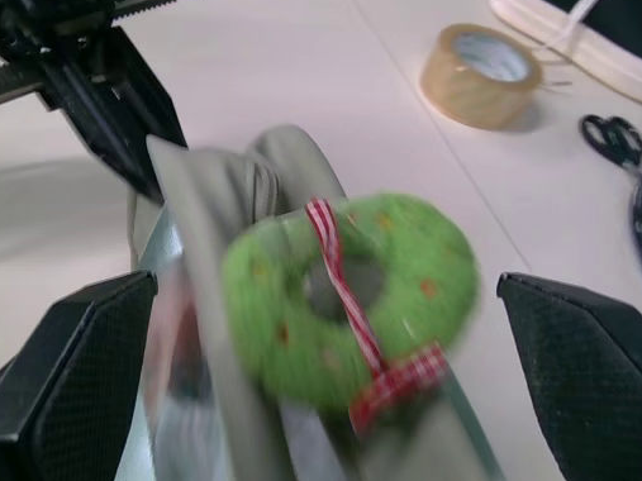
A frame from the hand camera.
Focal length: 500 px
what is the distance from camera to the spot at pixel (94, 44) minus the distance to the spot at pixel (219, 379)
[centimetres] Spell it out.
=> seven centimetres
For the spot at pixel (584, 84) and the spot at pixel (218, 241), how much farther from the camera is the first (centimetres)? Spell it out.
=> forty-two centimetres
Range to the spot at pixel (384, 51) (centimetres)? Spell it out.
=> fifty-two centimetres
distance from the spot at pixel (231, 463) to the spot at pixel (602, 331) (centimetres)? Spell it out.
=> nine centimetres
